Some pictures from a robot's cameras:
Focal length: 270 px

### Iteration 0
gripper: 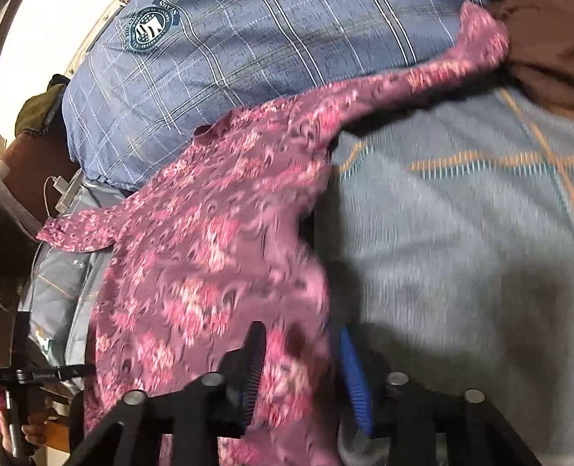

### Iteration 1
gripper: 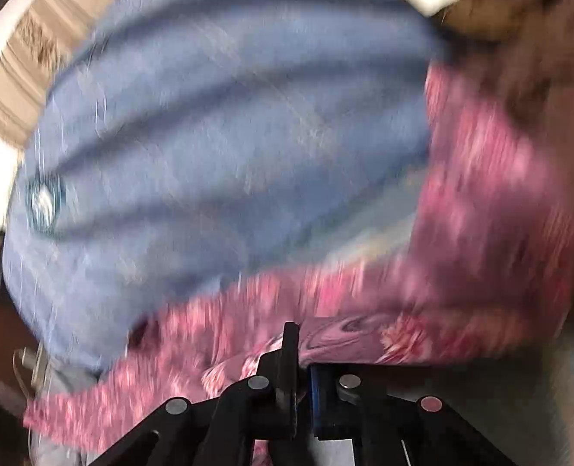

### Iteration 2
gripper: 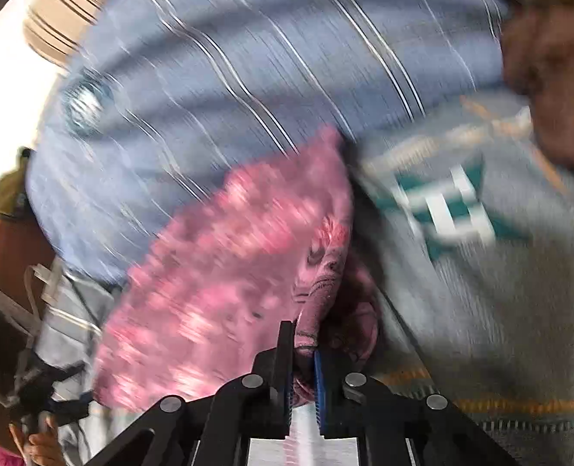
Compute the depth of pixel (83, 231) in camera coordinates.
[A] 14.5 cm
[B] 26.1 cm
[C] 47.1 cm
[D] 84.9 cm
C
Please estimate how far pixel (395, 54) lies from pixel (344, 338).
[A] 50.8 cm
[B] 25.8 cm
B
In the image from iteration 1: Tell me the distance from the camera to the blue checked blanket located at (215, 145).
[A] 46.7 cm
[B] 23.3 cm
B
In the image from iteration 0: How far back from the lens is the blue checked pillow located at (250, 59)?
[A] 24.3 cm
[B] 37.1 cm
B
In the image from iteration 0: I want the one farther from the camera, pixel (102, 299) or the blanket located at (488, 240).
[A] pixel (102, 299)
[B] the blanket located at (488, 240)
A
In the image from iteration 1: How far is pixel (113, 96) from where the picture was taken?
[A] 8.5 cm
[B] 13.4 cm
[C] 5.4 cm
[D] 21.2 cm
D
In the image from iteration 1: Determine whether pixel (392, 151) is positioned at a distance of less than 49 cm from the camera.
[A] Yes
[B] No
A
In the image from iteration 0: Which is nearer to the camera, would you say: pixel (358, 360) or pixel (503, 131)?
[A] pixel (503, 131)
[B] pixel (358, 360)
B
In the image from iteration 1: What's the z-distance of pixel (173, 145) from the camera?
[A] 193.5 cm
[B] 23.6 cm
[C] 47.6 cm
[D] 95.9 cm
B
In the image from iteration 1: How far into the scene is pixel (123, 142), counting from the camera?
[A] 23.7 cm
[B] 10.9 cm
A
